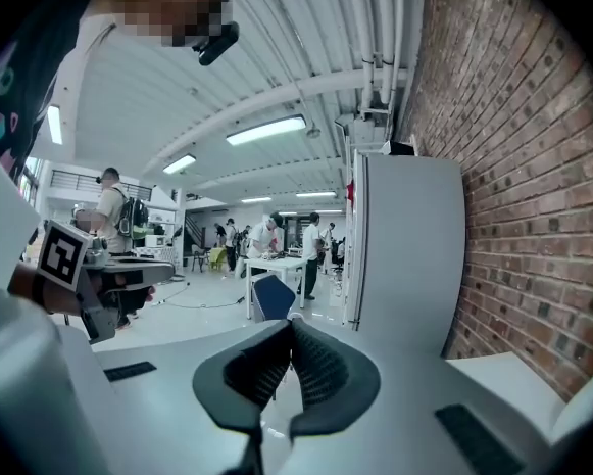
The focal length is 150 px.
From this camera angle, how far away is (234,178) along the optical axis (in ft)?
13.15

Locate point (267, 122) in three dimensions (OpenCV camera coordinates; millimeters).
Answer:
(-381, -1594, 1818)

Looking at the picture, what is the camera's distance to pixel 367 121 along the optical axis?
5.446 ft

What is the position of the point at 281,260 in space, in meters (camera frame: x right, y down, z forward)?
(-0.205, 0.317, 2.040)

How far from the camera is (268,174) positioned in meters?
3.85

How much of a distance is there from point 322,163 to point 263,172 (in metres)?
1.53

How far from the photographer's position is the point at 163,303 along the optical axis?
1.90 m

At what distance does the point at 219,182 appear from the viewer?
4.06 meters

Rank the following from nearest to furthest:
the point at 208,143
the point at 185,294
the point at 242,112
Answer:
the point at 242,112
the point at 185,294
the point at 208,143

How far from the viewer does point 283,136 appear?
8.640 feet

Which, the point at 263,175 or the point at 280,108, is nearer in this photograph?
the point at 280,108

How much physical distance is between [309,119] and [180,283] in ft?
13.30

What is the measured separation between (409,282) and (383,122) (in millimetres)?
2092

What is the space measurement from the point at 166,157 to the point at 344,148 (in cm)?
387.6

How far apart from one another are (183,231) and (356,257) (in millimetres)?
5007

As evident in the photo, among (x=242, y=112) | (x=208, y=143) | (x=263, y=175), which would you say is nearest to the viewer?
(x=242, y=112)

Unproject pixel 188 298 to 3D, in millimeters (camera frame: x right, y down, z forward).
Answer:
(-1920, 1085, 2262)

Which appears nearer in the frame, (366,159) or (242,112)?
(366,159)

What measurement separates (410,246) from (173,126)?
12.276 feet

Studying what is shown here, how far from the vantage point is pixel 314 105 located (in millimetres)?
1861

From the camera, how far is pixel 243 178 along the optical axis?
12.965ft

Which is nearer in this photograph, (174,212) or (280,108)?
(280,108)

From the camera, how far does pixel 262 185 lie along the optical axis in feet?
13.65
